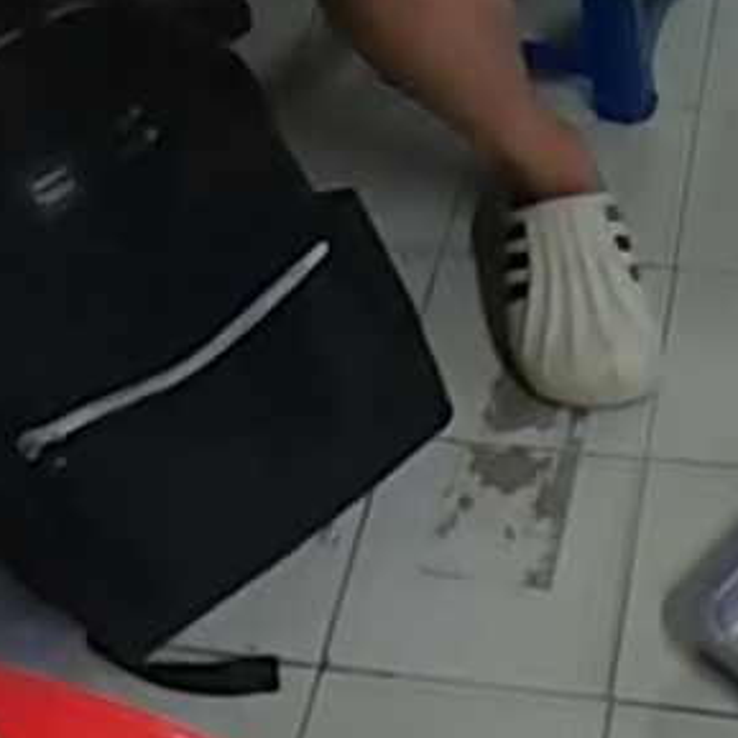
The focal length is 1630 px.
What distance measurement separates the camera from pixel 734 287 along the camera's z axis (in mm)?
1294

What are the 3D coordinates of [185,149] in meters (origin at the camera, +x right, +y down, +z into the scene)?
(-0.122, -0.146, 1.088)

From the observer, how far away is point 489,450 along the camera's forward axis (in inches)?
47.53

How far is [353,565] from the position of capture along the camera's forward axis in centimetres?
116.5

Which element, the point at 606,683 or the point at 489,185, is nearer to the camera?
the point at 606,683

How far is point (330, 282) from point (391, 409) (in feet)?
0.31

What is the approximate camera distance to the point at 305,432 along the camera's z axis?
1.09 metres

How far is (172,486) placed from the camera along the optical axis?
1.05 meters

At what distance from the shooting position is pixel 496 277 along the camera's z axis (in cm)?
126.4

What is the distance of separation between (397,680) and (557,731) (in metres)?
0.11

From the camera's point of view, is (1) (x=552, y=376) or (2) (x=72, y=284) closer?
(2) (x=72, y=284)

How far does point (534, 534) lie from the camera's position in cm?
115.7

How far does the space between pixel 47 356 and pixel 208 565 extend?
0.543 feet

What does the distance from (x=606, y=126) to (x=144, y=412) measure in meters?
0.55

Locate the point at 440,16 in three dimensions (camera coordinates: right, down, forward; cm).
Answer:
(4.3, -21.7, 99.2)

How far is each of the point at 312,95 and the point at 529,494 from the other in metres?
0.53

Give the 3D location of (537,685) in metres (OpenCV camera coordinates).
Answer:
(0.112, 0.207, 1.094)

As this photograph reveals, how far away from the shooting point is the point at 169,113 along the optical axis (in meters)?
1.08

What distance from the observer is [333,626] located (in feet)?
3.72

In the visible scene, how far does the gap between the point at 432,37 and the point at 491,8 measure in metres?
0.06

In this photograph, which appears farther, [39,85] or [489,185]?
[489,185]
